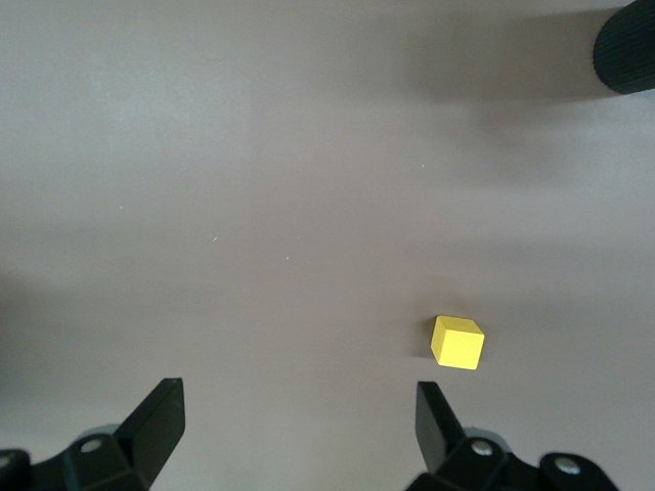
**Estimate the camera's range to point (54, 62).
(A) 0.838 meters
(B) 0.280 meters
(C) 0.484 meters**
C

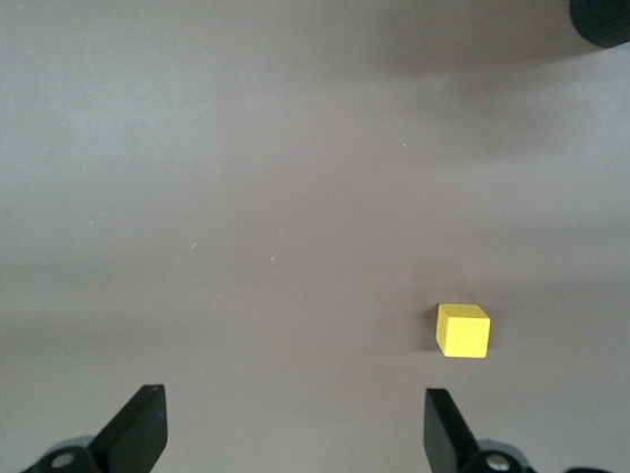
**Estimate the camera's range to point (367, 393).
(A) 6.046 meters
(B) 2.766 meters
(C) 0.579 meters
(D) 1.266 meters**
C

